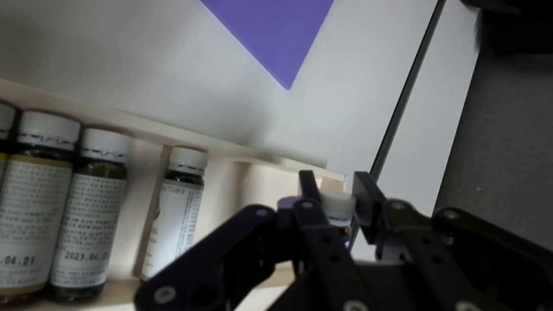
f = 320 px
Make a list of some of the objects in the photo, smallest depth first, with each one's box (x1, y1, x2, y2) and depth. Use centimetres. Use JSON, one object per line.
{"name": "wooden tray", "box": [0, 80, 345, 311], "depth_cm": 22.7}
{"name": "purple sheet", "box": [201, 0, 334, 89], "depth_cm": 25.6}

